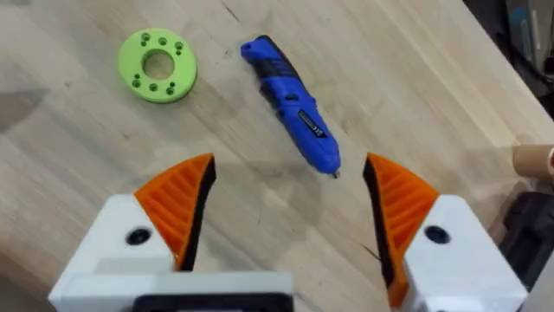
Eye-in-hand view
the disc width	0.09 m
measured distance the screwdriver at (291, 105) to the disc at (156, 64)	0.18 m
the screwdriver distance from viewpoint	0.40 m
